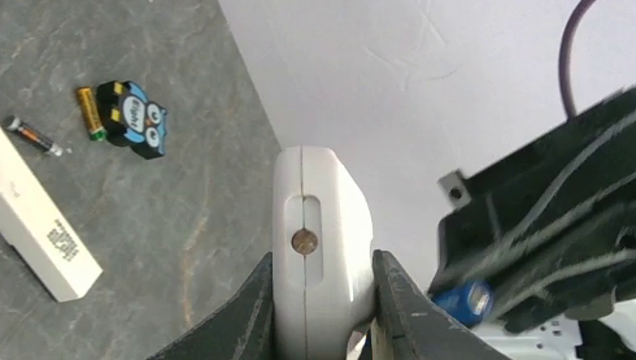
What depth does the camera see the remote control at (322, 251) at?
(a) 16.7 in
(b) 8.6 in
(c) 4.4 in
c
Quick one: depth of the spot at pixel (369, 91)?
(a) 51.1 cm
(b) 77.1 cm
b
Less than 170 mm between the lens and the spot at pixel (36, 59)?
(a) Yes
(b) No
b
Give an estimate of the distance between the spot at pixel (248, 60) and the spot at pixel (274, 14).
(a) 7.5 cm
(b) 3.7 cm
a
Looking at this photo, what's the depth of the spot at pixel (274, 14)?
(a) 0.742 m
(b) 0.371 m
a
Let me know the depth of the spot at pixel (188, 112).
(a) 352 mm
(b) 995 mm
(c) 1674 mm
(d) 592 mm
d
